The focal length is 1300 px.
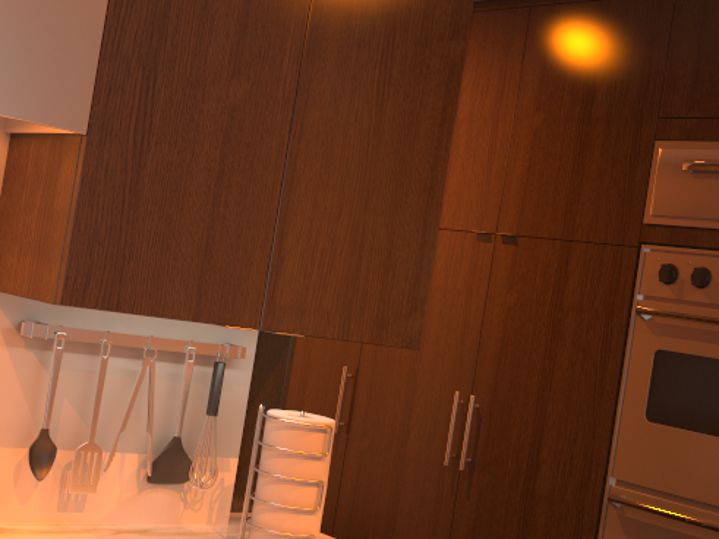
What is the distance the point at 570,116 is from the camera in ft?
14.0

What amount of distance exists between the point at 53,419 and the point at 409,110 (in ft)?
3.21

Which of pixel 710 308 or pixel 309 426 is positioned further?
pixel 710 308

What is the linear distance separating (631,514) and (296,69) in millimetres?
1975

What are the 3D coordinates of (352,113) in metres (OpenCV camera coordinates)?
(-0.02, -0.32, 2.66)

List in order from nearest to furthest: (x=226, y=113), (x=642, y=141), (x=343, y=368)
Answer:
(x=226, y=113) < (x=642, y=141) < (x=343, y=368)

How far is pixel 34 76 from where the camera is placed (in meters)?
2.19

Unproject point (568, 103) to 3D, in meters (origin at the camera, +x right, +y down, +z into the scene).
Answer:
(0.69, -0.55, 4.29)

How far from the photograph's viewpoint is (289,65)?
2545mm

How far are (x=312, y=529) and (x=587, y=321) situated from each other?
172cm

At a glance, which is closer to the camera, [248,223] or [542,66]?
[248,223]

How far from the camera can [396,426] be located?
4702 millimetres

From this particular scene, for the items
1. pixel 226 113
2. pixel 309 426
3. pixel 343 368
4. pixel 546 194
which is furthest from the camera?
pixel 343 368

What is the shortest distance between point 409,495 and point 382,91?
223 cm

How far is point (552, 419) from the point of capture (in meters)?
4.17

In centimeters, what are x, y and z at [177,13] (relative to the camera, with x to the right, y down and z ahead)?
(-33, -47, 237)

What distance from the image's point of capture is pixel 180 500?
112 inches

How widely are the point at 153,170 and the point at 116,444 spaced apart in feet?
2.07

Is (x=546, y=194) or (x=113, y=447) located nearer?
(x=113, y=447)

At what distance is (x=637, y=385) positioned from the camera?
12.9 ft

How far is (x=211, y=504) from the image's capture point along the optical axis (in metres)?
2.89

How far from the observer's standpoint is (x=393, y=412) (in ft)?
15.5

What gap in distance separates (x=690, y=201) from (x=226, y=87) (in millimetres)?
1882
